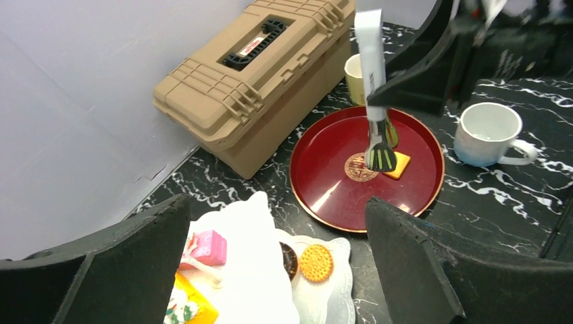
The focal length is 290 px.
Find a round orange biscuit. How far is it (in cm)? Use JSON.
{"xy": [317, 263], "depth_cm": 38.9}
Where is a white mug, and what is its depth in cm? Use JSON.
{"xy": [490, 124], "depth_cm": 51.7}
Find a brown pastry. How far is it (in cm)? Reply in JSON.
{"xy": [291, 261], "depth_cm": 39.1}
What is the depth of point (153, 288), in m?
0.107
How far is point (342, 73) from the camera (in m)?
0.741
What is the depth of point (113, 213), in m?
0.717
